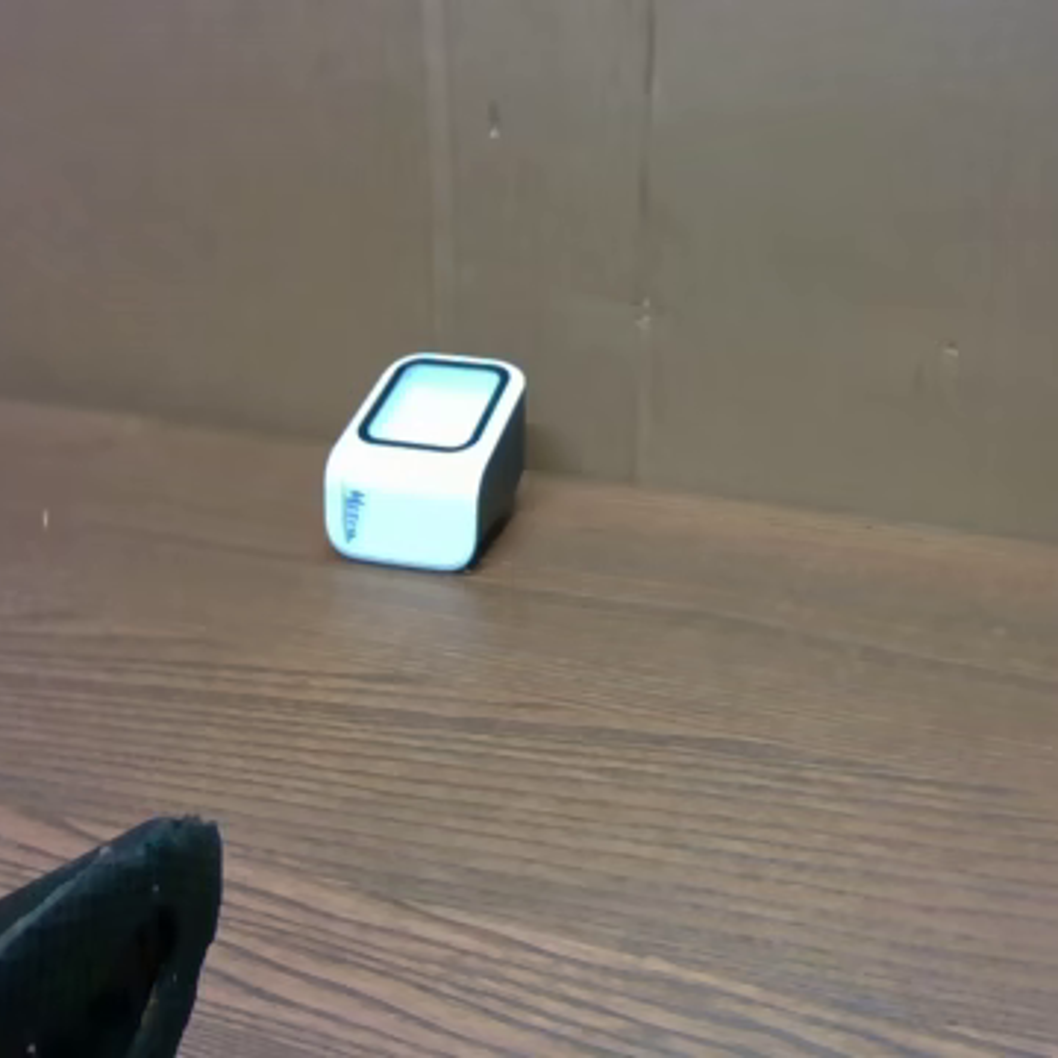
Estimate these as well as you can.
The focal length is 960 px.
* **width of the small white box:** 10.8cm
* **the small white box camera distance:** 51.7cm
